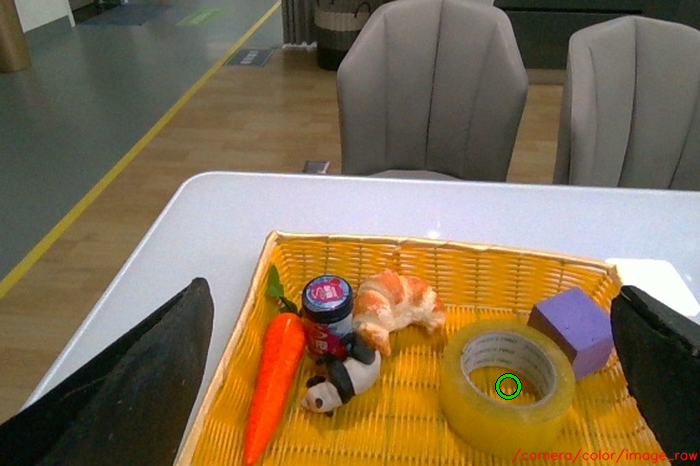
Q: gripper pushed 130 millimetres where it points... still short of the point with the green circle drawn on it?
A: yes
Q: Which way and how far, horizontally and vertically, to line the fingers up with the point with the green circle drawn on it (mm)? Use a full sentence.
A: The sideways and vertical offset from the gripper's axis to the point with the green circle drawn on it is 129 millimetres right and 319 millimetres down.
